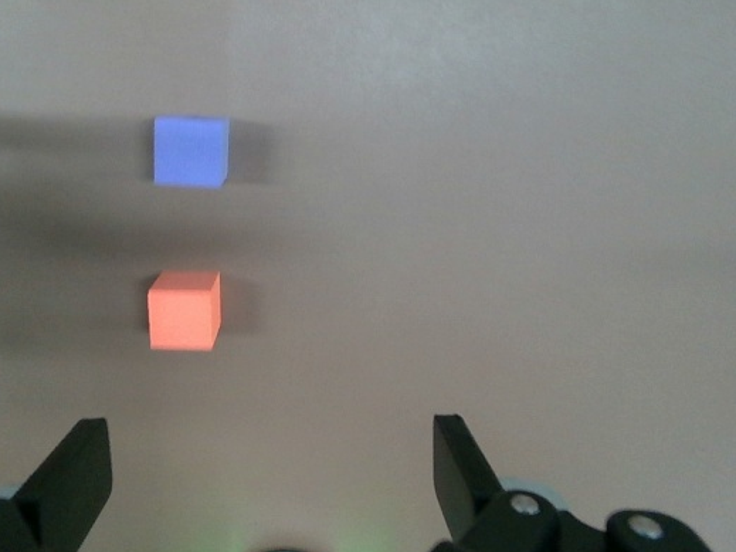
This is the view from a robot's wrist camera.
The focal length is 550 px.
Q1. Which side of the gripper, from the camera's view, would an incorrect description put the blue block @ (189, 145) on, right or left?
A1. right

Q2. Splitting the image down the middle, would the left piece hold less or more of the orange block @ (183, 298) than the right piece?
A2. more

